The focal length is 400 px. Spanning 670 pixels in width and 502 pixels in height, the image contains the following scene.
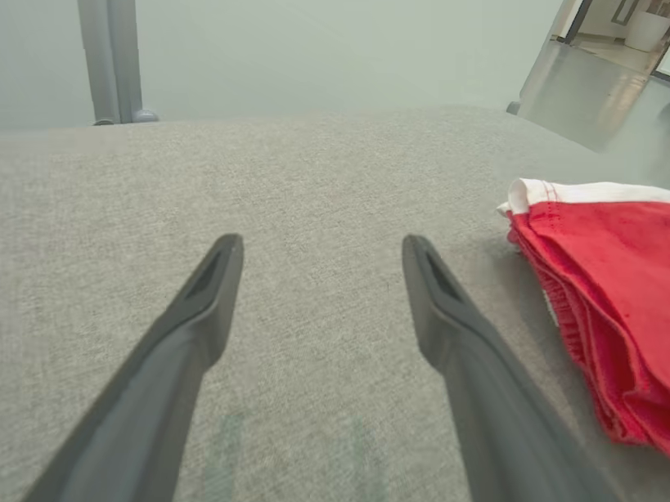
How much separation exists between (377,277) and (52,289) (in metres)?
0.137

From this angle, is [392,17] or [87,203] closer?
[87,203]

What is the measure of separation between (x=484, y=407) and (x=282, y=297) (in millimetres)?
112

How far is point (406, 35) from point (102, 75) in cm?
53.3

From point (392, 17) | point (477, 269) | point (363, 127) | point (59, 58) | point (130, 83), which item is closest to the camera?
point (477, 269)

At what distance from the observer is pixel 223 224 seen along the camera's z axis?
0.655ft

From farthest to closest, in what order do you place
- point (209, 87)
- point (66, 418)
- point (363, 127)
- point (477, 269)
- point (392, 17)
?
point (392, 17) → point (209, 87) → point (363, 127) → point (477, 269) → point (66, 418)

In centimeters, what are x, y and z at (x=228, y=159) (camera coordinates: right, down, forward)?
(-6.7, -5.8, 24.8)

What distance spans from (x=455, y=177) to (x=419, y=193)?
0.046 m

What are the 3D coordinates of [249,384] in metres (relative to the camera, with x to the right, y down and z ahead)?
(-0.029, 0.046, 0.140)

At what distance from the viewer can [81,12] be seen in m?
0.430

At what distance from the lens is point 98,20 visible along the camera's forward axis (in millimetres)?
446

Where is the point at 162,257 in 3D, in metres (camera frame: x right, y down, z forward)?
(-0.077, 0.003, 0.175)

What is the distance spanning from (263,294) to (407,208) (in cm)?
11.5

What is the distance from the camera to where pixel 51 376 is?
0.124m

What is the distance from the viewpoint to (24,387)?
0.120 m

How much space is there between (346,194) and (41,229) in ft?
0.524

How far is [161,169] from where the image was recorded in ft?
0.741

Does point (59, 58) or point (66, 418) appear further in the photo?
point (59, 58)

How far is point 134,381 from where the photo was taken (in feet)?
0.219

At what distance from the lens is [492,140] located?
37.4 cm

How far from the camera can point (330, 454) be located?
130 millimetres

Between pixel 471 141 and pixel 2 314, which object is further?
pixel 471 141
